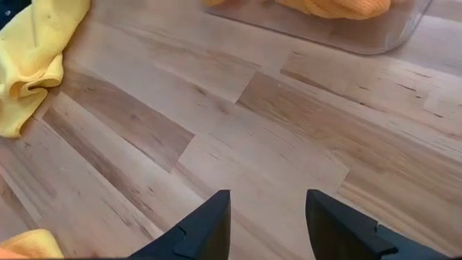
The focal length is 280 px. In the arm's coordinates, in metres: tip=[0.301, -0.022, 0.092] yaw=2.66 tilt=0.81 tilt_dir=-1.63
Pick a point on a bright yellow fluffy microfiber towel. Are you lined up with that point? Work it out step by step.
Bright yellow fluffy microfiber towel: at (24, 66)
Going straight down, the gripper lands at: (319, 228)
Error right in the picture: about -0.358 m
Error up in the picture: about 0.217 m
Picture right, in the arm's axes = (cos(yaw), sin(yaw)) = (cos(2.66), sin(2.66)) = (-0.886, 0.463)
Picture up, in the arm's axes = (-sin(yaw), cos(yaw)) = (-0.463, -0.886)
Move = error right * picture right + error up * picture up = -0.358 * (-0.886, 0.463) + 0.217 * (-0.463, -0.886) = (0.217, -0.358) m
Target = tip + move = (0.301, -0.022) + (0.217, -0.358) = (0.518, -0.380) m
Length of the move = sqrt(0.217^2 + (-0.358)^2) = 0.419 m
Lined up (within 0.02 m)? 0.419 >= 0.02, so no
